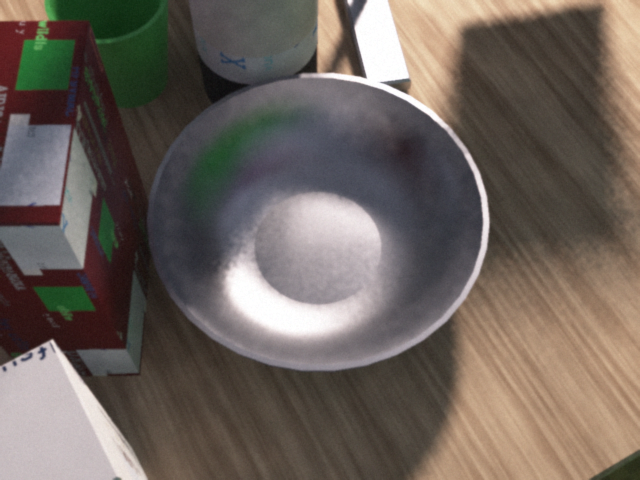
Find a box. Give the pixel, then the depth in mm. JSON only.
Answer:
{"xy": [68, 204], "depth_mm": 333}

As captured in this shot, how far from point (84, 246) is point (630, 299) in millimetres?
314

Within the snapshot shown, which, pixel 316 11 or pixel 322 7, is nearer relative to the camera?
pixel 316 11

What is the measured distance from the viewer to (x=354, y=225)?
51.5 cm

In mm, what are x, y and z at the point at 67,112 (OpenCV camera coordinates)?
(-101, -51, 344)

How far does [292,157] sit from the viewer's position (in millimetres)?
530

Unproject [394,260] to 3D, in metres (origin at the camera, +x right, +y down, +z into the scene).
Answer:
(0.044, 0.012, 0.503)

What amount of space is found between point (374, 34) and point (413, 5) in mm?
49

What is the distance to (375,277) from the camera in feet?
1.637

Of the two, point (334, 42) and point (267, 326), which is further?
point (334, 42)

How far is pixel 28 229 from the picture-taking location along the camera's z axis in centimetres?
32.4

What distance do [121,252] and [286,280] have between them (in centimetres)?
10.7

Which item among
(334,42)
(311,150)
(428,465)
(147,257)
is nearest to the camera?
(428,465)

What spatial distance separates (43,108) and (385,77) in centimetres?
26.7

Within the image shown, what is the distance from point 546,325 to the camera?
49.1 centimetres

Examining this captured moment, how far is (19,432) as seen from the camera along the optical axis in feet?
0.976

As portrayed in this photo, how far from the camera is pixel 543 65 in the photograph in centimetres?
57.8

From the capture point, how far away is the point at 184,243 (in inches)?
19.18
